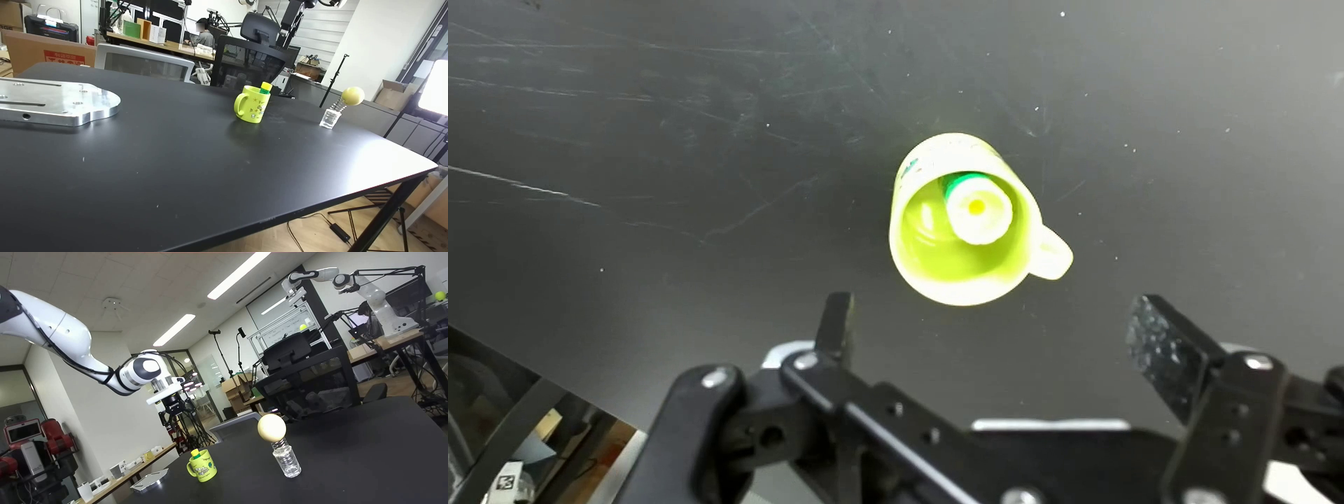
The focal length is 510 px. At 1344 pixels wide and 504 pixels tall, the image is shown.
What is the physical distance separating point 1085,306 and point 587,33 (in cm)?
41.1

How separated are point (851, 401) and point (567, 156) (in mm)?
374

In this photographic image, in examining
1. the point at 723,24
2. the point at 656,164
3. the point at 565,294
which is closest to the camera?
the point at 723,24

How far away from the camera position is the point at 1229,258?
39.7cm

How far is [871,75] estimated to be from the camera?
346 mm

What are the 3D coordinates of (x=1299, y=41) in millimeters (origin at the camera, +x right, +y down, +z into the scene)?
(260, -139, 335)

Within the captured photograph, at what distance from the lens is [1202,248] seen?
394 millimetres

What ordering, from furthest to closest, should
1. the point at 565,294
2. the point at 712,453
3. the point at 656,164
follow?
1. the point at 565,294
2. the point at 656,164
3. the point at 712,453

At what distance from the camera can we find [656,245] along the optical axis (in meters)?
0.40

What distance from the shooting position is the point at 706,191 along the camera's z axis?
0.38 meters

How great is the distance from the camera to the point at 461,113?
0.36 m

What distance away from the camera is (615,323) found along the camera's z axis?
16.84 inches

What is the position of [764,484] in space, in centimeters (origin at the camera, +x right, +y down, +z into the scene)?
(-13.2, 22.4, 50.1)

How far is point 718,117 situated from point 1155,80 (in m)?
0.30

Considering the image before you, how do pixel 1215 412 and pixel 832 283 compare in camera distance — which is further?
pixel 832 283

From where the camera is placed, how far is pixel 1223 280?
0.41m

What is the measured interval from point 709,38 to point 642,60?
4.9 cm

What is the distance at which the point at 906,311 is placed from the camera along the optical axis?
421 millimetres

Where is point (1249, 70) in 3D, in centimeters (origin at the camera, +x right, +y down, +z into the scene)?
(23.3, -12.3, 34.2)

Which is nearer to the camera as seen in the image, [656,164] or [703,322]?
[656,164]

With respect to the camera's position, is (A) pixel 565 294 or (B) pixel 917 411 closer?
(B) pixel 917 411

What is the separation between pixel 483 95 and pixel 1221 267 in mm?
553

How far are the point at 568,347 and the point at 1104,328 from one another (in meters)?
0.45
